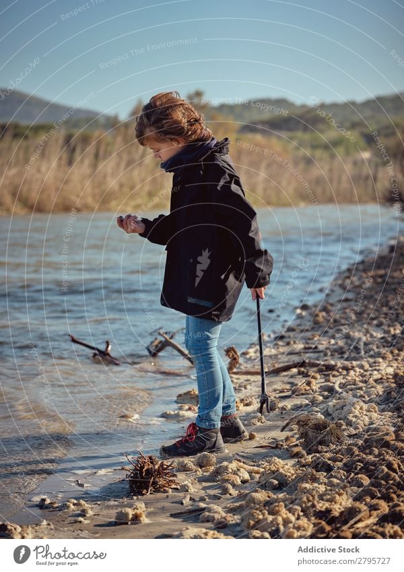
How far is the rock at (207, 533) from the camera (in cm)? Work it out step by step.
Opposite edges: (172, 537), (234, 537)
True span ≈ 24.5 cm
Apparent span = 234 - 172 = 62 px
Focal length ≈ 690 px
Distance from the camera = focal length · true span / apparent span = 690 · 24.5 / 62 = 272.7 cm
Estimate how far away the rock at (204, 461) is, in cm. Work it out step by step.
Opposite edges: (195, 460), (216, 460)
True span ≈ 10.9 cm
Apparent span = 216 - 195 = 21 px
Distance from the camera = focal length · true span / apparent span = 690 · 10.9 / 21 = 358.1 cm
